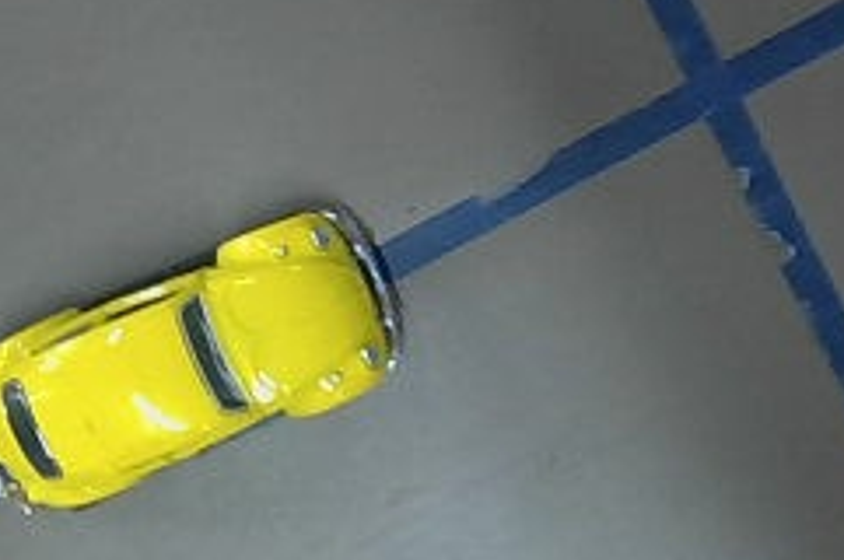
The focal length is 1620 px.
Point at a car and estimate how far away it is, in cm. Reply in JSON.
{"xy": [281, 327], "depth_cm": 39.2}
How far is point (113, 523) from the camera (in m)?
0.44
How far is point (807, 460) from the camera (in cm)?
42.1
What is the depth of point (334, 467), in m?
0.43
